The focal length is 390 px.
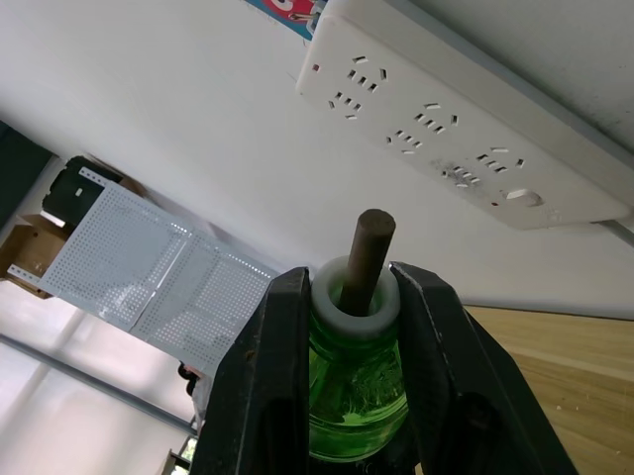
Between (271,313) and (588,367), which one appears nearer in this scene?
(271,313)

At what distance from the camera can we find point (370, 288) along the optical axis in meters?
0.08

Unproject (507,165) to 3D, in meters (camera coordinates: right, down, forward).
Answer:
(0.090, -0.034, 0.182)

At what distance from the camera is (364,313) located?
0.292 ft

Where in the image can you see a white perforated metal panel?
[140, 261]

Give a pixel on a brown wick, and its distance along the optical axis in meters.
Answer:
(368,259), 0.079 meters

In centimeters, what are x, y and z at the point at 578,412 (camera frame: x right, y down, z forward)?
(20.1, 13.4, 29.5)

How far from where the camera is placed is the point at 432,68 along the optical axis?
0.502 feet

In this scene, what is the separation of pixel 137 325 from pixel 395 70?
142.4 cm

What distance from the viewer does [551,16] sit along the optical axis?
0.13 m

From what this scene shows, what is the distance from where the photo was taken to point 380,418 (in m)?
0.10

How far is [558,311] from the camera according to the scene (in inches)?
15.45

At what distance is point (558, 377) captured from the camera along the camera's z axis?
0.33 meters

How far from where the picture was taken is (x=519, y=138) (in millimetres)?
161

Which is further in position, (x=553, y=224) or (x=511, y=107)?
(x=553, y=224)

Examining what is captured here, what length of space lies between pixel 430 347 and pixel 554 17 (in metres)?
0.12

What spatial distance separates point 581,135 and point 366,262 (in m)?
0.14

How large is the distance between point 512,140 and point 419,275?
0.363ft

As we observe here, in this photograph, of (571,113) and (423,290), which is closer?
(423,290)
